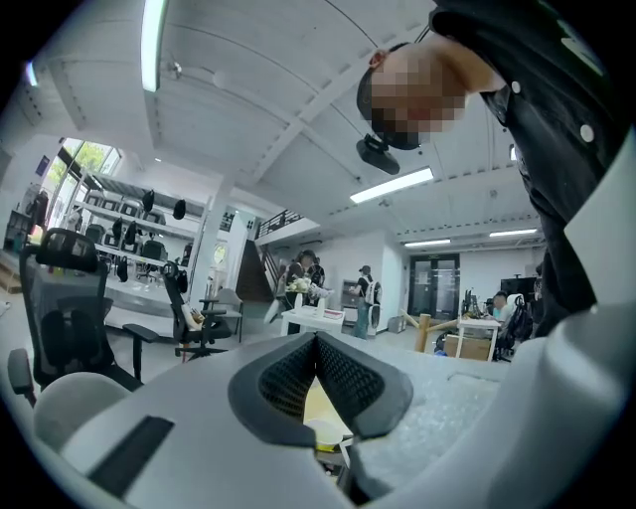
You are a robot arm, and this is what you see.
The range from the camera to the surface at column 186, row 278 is 1.44 m.
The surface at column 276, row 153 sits 1.82 m from the camera.
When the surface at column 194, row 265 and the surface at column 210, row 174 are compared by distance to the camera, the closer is the surface at column 194, row 265.
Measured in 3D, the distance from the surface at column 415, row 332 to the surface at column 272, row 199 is 5.20 m.
